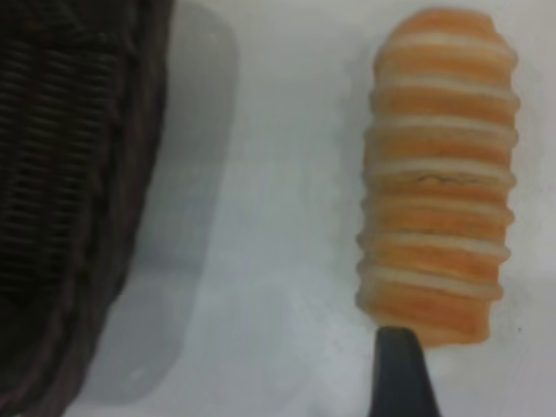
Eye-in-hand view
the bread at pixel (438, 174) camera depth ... 0.25 m
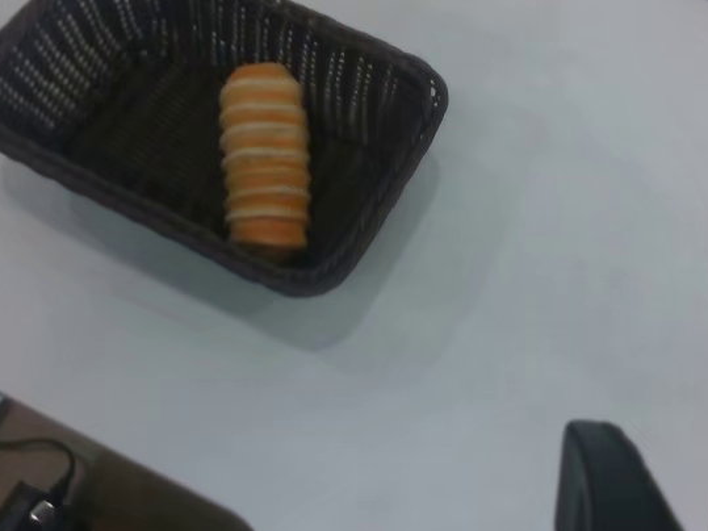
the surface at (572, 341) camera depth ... 0.57 m
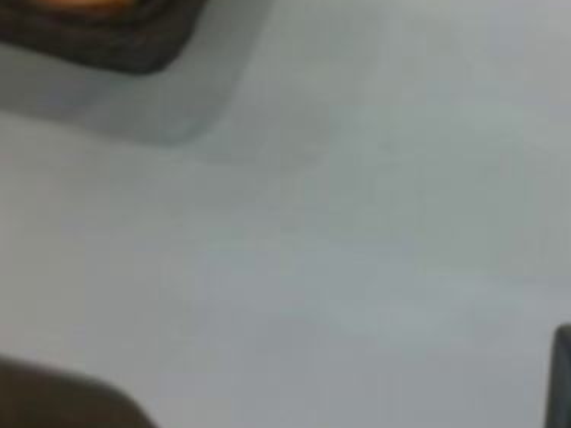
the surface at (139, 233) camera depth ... 0.45 m
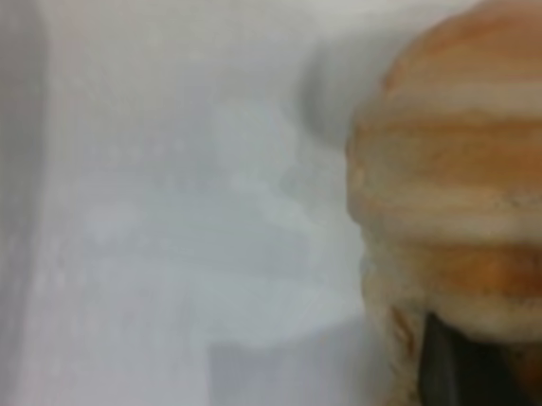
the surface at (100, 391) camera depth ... 0.15 m
